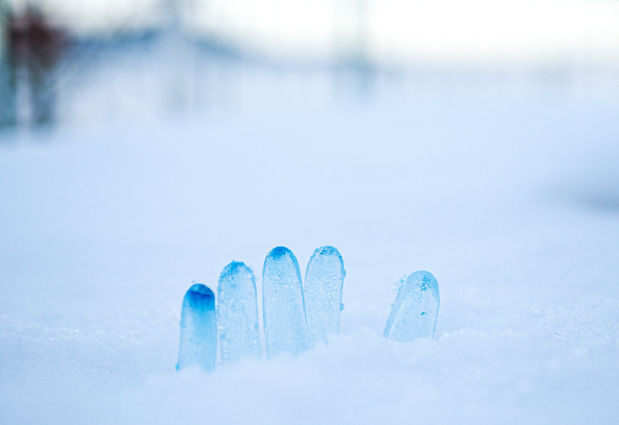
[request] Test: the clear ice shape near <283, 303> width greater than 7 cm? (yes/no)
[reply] No.
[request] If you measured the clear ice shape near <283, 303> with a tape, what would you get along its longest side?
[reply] ~7.0 cm.
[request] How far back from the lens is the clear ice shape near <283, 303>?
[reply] ~40.7 cm.
